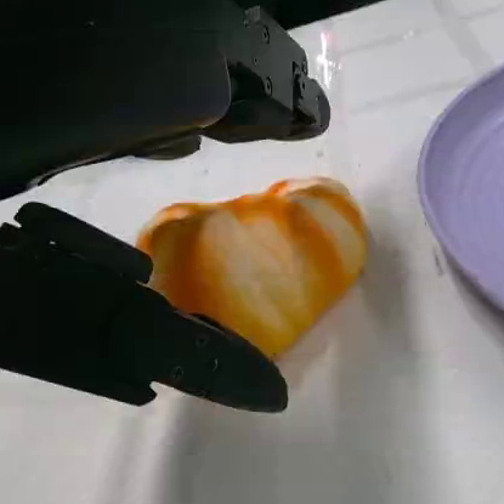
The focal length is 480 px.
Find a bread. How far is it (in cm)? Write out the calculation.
Pixel: (264, 260)
Endpoints: (243, 195), (277, 353)
Apparent size = √((277 − 243)² + (353 − 195)²) = 162 px
Physical size ≈ 6.1 cm
Distance from the camera = focal length × physical size / apparent size = 480 × 6.1 / 162 = 18.1 cm
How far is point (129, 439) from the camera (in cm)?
18.3
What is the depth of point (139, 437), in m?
0.182
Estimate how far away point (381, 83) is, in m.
0.321
